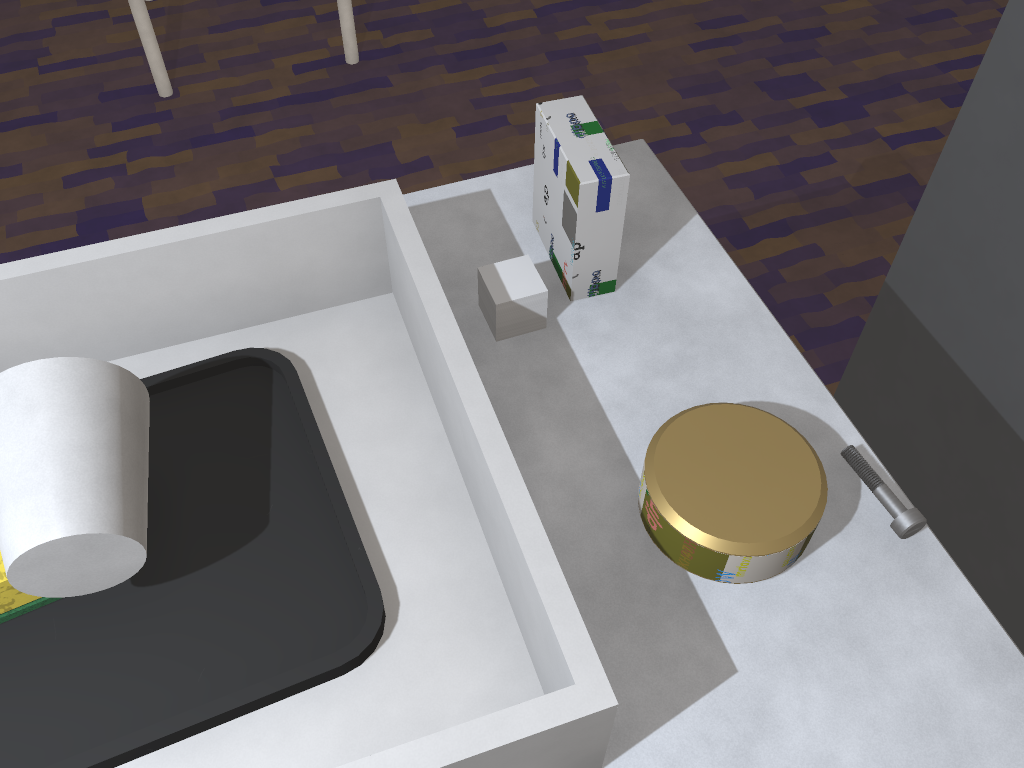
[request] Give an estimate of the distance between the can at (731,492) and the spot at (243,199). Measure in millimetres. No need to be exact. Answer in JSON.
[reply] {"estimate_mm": 1446}
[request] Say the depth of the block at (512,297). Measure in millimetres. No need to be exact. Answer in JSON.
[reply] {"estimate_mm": 514}
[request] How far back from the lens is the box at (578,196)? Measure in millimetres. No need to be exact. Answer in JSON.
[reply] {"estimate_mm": 492}
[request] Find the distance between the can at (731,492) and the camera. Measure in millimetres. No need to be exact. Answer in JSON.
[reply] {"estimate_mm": 432}
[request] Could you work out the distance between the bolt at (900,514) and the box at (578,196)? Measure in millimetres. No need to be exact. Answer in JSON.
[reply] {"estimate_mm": 223}
